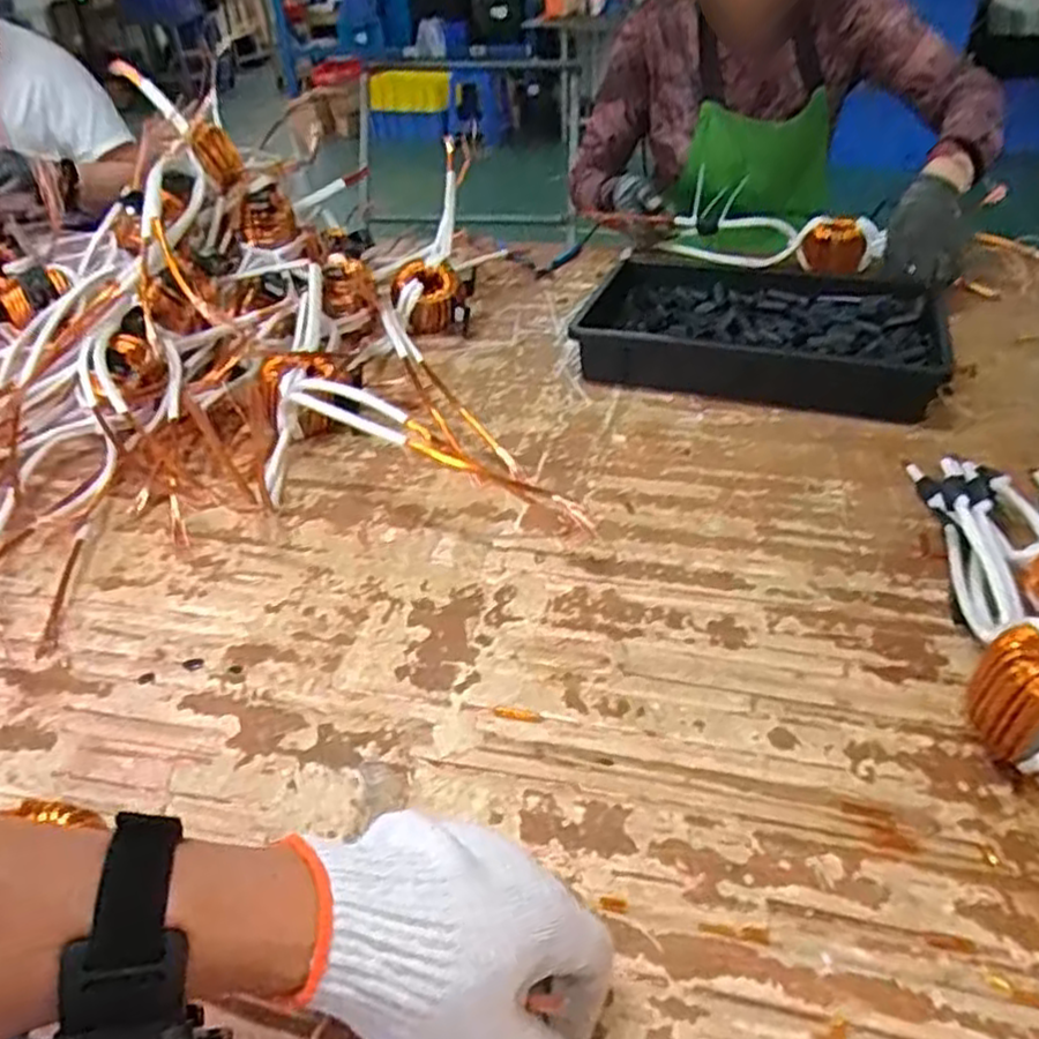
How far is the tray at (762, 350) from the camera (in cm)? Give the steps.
Opposite edges: (576, 313), (954, 362)
True span ~ 42.8 cm
Apparent span = sqrt((954 - 576)**2 + (362 - 313)**2) = 381 px
Focal length ~ 820 px
Distance from the camera = focal length * true span / apparent span = 820 * 42.8 / 381 = 92.1 cm
